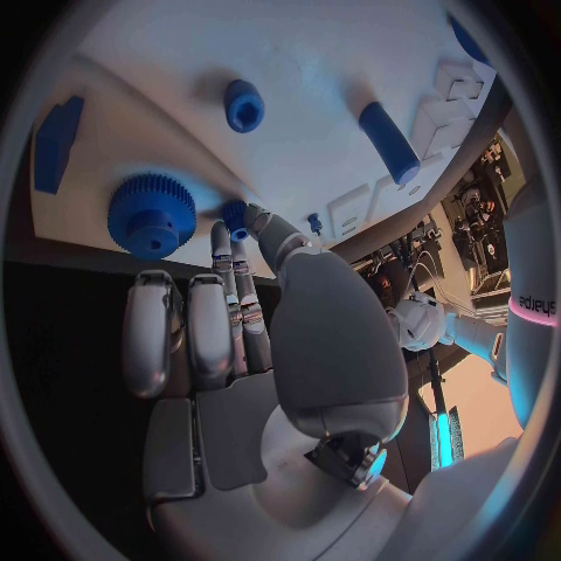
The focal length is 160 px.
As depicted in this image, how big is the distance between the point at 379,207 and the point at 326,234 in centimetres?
9.3

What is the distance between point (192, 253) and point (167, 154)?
0.351ft

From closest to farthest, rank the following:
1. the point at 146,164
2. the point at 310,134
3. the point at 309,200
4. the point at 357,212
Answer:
1. the point at 146,164
2. the point at 310,134
3. the point at 309,200
4. the point at 357,212

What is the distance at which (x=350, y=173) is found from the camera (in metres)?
0.126

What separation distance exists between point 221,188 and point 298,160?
5.6 centimetres

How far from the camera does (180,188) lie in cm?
8.1

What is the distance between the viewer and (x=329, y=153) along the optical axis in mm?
98

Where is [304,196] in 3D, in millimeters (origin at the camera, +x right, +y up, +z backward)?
(27, 64, -141)

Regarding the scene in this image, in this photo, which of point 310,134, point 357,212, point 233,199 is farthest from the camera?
point 357,212

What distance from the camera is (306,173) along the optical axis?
112 millimetres

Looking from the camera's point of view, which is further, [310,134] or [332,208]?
[332,208]

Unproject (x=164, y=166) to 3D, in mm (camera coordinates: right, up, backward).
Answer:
(-62, 51, -66)

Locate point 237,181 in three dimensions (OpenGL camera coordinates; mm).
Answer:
(-26, 55, -100)

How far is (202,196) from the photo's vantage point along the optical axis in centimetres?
9.9

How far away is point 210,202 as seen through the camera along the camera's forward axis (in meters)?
0.107

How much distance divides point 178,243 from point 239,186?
0.053 metres

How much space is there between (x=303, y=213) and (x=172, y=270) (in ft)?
0.549

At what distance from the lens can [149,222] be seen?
0.071 m

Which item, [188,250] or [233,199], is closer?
[233,199]

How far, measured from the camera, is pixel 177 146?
0.198ft

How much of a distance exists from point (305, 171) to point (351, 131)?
42 millimetres

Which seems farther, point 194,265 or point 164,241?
point 194,265

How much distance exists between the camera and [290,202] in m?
0.143
